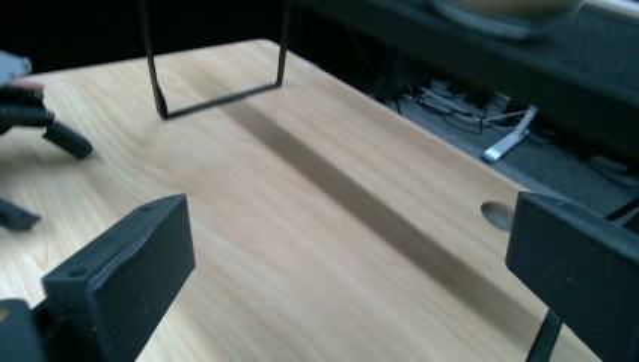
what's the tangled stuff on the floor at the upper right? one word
Cables
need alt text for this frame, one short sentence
A mostly bare light wood tabletop seen between two dark gripper fingers, with a thin black frame standing near the far edge.
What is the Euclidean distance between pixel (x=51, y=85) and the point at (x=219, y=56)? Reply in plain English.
The 3D distance between pixel (x=51, y=85) and the point at (x=219, y=56) comes to 7.6 inches.
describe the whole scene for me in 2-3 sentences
The view looks across a light wood-grain tabletop with a round hole near its right edge and a thin black frame at the far end. Dark gripper fingers show at the lower left and right, and some other dark parts poke in from the left edge. Beyond the table there's a dark surface holding a blurry rounded object, with loose cables on the grey floor below.
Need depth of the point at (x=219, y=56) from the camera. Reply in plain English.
The point at (x=219, y=56) appears at a camera distance of 17.5 inches.
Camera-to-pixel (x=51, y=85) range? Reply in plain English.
Pixel (x=51, y=85) lies at roughly 12.6 inches from the camera.
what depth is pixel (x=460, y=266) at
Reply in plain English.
The image puts pixel (x=460, y=266) at a depth of 9.9 inches.
